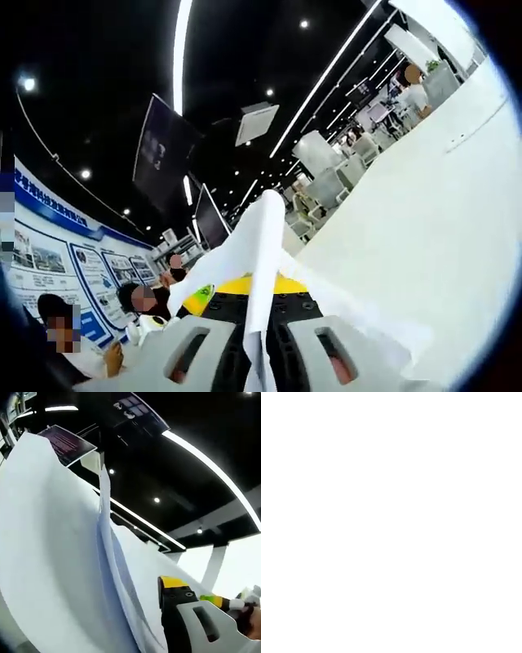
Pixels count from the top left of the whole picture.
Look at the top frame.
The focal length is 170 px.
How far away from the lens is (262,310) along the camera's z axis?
0.066 m

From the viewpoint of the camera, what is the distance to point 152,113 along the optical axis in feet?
1.925

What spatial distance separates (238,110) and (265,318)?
11.220ft

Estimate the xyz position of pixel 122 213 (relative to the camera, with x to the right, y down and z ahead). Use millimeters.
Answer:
(-3026, 326, 2856)

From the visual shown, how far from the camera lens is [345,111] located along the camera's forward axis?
453.4cm

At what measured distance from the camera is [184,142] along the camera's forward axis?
24.02 inches

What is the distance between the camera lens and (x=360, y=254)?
0.772 feet

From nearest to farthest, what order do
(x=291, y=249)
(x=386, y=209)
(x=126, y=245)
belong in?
(x=386, y=209)
(x=291, y=249)
(x=126, y=245)

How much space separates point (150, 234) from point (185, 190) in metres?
1.999

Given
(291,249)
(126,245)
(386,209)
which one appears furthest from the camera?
(126,245)

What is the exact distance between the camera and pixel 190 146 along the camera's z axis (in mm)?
611

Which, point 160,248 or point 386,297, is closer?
point 386,297

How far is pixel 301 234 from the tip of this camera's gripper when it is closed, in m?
2.411

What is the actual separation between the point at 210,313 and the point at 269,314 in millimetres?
27

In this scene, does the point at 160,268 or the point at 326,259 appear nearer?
the point at 326,259

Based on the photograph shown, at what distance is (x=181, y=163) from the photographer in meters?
0.661

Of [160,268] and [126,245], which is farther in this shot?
[160,268]

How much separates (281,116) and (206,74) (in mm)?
2560

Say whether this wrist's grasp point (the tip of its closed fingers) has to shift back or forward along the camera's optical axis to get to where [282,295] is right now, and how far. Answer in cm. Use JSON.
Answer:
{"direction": "back", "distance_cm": 4.8}

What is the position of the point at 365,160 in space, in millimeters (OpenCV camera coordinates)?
(2123, -780, 3007)

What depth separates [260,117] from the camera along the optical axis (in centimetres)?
317.9

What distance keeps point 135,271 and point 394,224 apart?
3.699m

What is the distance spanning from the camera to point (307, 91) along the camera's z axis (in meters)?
3.659

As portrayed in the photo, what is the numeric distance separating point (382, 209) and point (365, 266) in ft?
0.550

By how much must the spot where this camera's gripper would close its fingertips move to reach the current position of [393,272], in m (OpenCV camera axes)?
(0.140, 0.030, 0.014)

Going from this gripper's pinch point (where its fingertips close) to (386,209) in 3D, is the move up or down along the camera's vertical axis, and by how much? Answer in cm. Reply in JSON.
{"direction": "up", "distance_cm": 3.1}

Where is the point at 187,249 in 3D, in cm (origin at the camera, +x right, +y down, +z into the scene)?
(-202.1, 141.0, 424.9)
